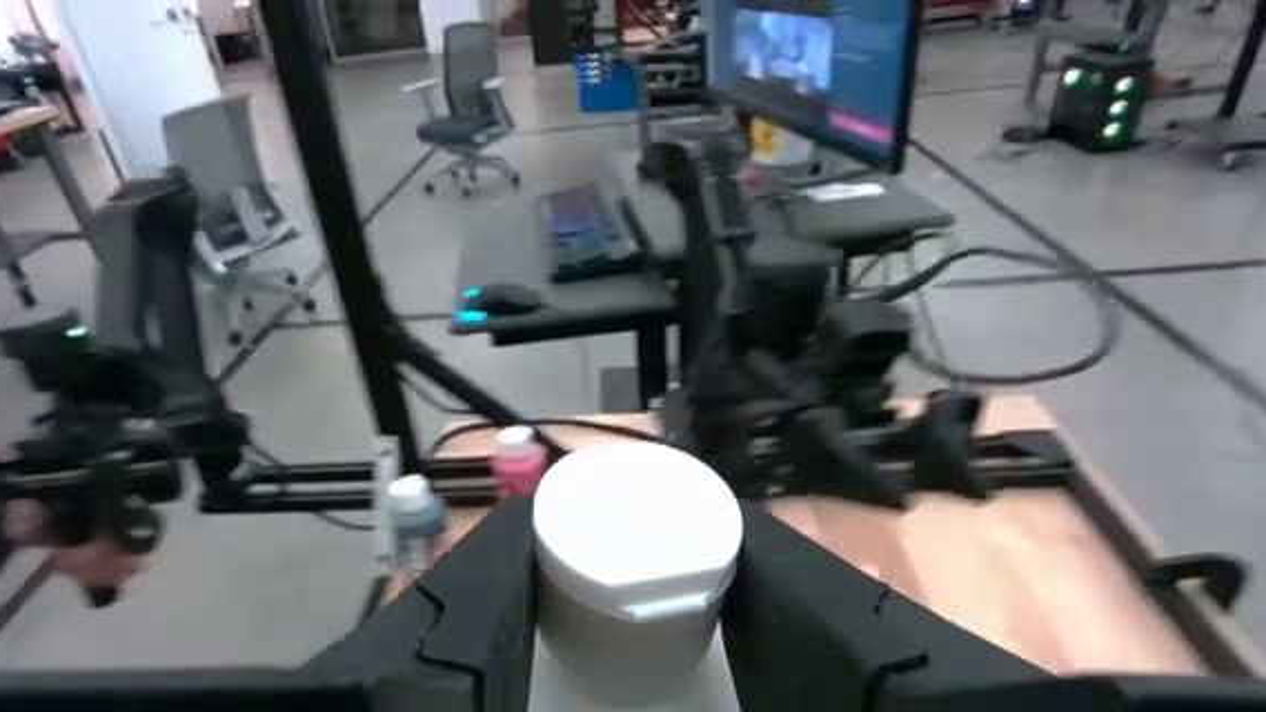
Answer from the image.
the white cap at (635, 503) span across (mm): 26
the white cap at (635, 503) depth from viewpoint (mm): 95
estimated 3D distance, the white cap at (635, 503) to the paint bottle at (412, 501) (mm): 566
